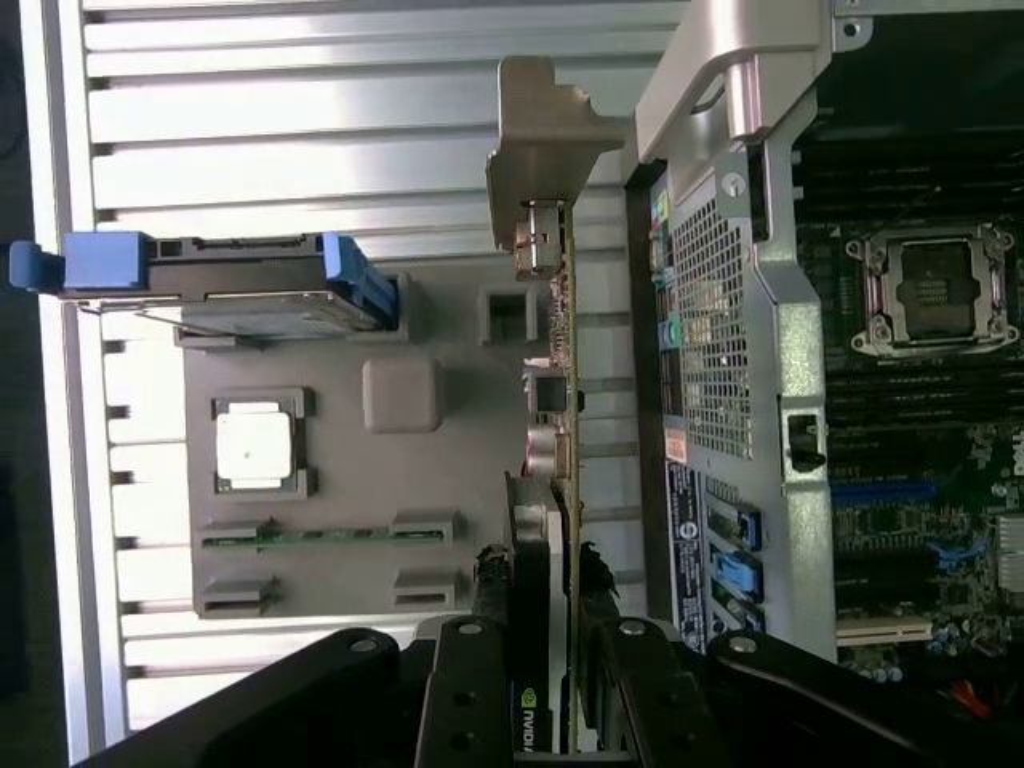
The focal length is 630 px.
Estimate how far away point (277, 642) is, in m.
0.38
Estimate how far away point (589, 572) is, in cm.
14.2
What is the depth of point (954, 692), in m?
0.35
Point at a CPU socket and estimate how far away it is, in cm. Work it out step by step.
Position in the image: (933, 280)
Opposite edges: (864, 296), (1005, 287)
Size in the image = sqrt((1005 - 864)**2 + (296 - 287)**2) = 141 px
True size ~ 8.5 cm
Depth = focal length * true size / size in the image = 630 * 8.5 / 141 = 38.0 cm
